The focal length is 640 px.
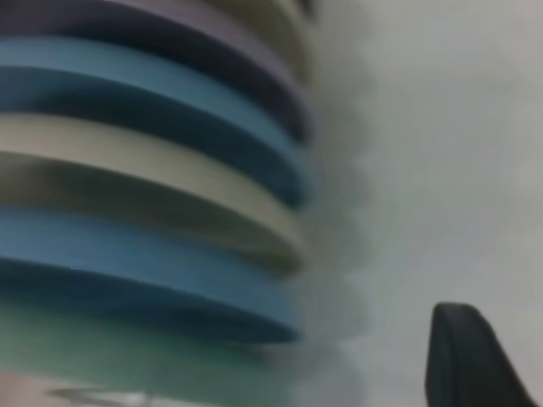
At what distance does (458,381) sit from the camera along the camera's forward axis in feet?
0.319

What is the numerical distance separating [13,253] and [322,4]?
296 mm

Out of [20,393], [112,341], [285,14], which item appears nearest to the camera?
[112,341]

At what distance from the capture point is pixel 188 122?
267 mm

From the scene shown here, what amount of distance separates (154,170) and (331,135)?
187 millimetres

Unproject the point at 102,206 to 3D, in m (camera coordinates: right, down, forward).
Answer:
(-0.071, 0.001, 0.270)

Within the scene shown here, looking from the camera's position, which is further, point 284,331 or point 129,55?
point 284,331

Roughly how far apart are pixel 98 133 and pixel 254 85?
3.29 inches

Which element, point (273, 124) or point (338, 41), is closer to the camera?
point (273, 124)

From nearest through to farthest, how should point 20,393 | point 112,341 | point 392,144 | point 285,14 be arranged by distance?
point 112,341 → point 285,14 → point 392,144 → point 20,393

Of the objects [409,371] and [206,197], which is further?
[409,371]

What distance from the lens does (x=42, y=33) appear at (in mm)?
273

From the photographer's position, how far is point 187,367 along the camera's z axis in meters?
0.253

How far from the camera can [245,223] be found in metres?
0.278

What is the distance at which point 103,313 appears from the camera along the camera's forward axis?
0.252 m

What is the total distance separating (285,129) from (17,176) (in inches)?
5.20

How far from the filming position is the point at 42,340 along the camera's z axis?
9.18 inches

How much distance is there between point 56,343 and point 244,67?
0.142 m

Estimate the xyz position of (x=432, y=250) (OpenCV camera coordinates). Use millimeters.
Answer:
(92, 27, 367)

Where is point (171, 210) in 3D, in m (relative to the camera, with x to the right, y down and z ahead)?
(-0.042, 0.003, 0.269)

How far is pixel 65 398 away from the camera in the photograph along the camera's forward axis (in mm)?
445

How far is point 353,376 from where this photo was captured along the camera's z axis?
367 millimetres

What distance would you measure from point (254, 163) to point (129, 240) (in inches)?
3.06
